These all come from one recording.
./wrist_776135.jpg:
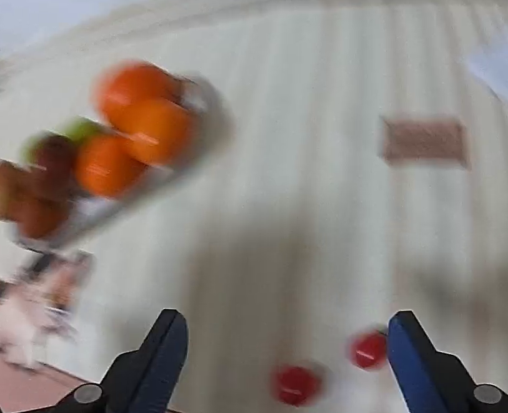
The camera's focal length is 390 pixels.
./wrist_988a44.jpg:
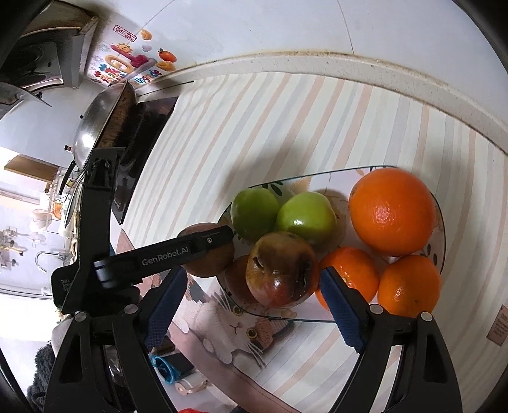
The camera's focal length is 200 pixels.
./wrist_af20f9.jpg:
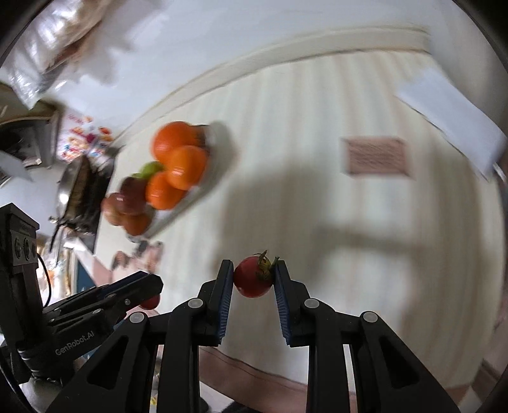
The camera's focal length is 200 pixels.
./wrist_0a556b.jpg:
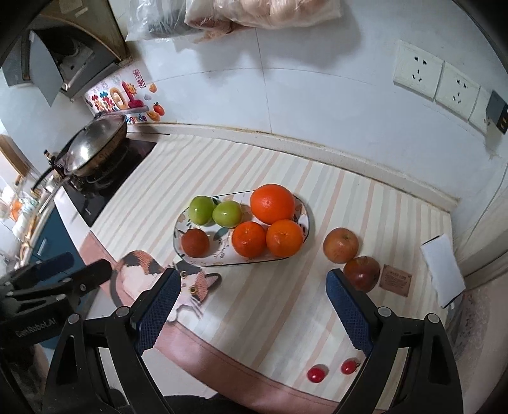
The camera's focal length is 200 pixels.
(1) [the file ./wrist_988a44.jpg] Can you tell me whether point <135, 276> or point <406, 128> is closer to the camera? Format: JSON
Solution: {"estimate": "point <135, 276>"}
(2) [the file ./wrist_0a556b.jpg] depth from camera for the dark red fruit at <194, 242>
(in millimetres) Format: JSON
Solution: {"estimate_mm": 346}
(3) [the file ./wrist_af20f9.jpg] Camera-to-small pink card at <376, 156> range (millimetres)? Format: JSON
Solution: {"estimate_mm": 182}
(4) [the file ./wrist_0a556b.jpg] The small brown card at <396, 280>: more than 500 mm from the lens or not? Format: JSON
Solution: {"estimate": false}
